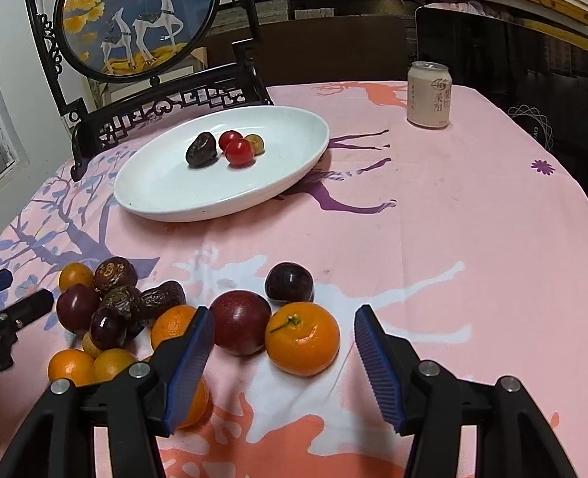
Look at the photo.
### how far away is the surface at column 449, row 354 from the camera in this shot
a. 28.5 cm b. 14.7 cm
b. 14.7 cm

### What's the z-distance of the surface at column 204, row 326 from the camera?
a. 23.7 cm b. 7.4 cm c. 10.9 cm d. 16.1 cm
c. 10.9 cm

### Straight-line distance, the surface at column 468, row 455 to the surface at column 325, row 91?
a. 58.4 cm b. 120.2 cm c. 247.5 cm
a. 58.4 cm

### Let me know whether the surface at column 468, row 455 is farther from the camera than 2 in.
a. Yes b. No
a. Yes

